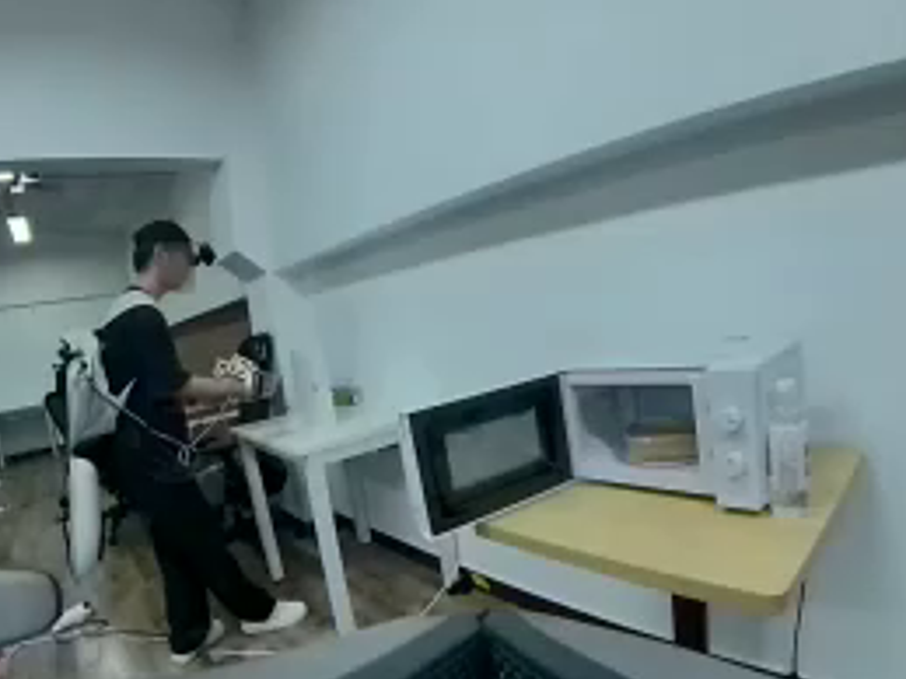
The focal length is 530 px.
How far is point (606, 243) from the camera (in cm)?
145.5
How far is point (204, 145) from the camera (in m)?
2.599
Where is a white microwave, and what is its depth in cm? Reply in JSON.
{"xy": [641, 449], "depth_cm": 108.1}
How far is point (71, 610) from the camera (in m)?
2.024
